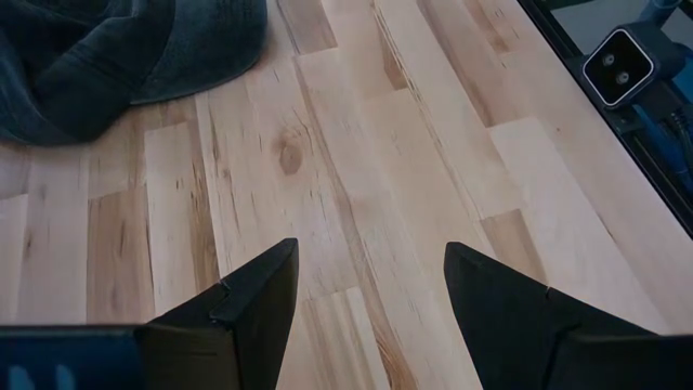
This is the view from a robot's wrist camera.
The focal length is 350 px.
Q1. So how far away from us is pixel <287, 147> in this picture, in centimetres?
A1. 27.5 centimetres

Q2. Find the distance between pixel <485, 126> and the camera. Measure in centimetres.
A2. 28.0 centimetres

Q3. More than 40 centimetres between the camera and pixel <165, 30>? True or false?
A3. false

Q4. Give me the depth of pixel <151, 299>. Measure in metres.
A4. 0.229 metres

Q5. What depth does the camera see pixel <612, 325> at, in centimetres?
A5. 6.0 centimetres

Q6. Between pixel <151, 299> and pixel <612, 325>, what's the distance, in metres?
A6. 0.248 metres

